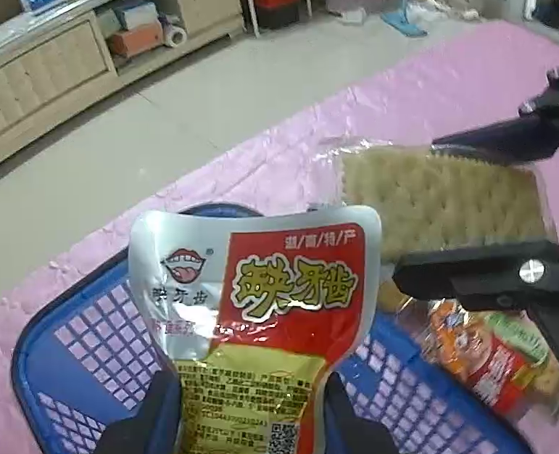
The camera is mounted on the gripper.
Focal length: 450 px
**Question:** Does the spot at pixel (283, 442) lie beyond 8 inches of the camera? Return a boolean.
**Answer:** False

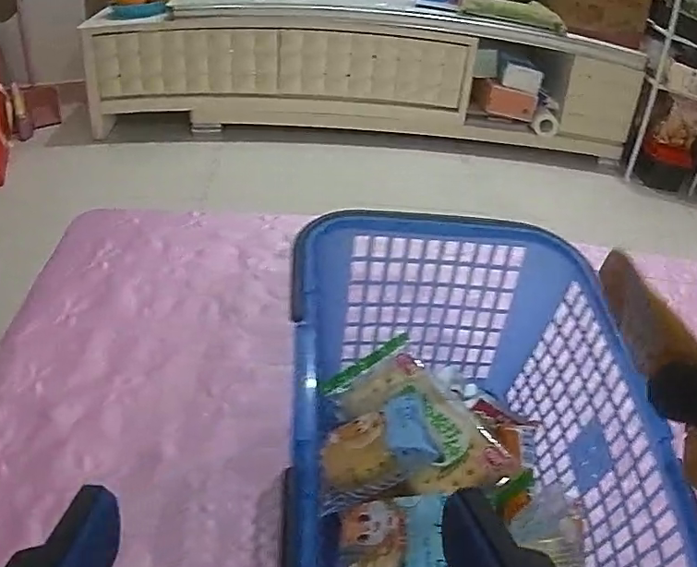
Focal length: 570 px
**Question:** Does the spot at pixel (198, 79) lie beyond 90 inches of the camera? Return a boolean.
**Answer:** False

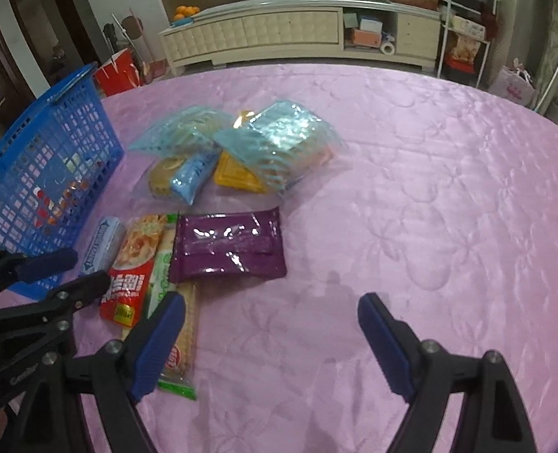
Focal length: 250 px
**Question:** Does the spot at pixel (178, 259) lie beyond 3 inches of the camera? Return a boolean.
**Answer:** True

